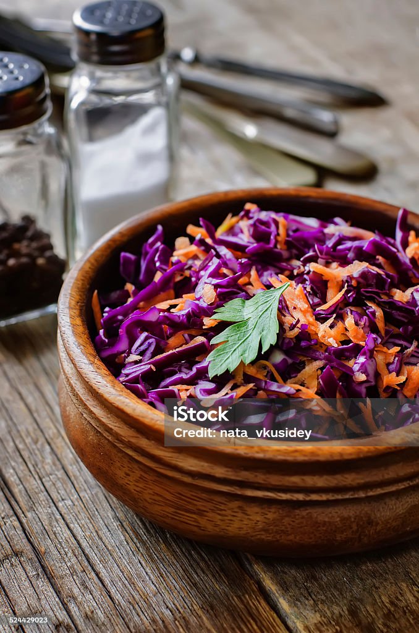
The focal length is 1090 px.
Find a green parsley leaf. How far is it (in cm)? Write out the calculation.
Pixel: (245, 331)
Endpoints: (210, 377), (287, 282)
Apparent size = sqrt((287 - 210)**2 + (377 - 282)**2) = 122 px
Physical size ~ 5.0 cm
Depth = focal length * physical size / apparent size = 1090 * 5.0 / 122 = 44.7 cm
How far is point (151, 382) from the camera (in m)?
0.456
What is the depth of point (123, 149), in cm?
62.8
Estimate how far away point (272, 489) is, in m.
0.413
